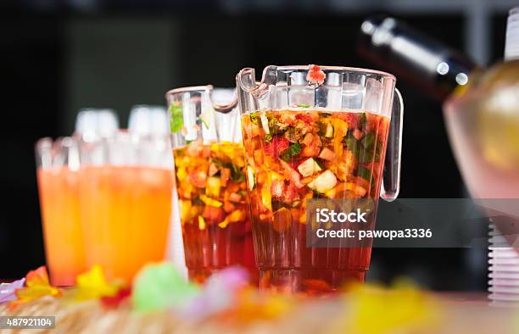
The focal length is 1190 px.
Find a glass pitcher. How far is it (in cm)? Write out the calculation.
Pixel: (315, 164)
Edges: (296, 291), (330, 67)
Apparent size = √((330 − 296)² + (291 − 67)²) = 227 px
Physical size ≈ 20.7 cm
Distance from the camera = focal length × physical size / apparent size = 1190 × 20.7 / 227 = 108.5 cm
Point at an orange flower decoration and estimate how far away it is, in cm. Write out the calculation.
Pixel: (35, 287)
Edges: (9, 304), (47, 280)
Apparent size = √((47 − 9)² + (304 − 280)²) = 45 px
Physical size ≈ 4.0 cm
Distance from the camera = focal length × physical size / apparent size = 1190 × 4.0 / 45 = 105.8 cm
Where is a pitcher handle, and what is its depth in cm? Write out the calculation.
Pixel: (393, 152)
Edges: (388, 201), (399, 91)
Apparent size = √((399 − 388)² + (201 − 91)²) = 111 px
Physical size ≈ 10.8 cm
Distance from the camera = focal length × physical size / apparent size = 1190 × 10.8 / 111 = 115.8 cm
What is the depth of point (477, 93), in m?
1.063
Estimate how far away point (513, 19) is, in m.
1.180
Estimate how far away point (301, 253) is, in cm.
108.4
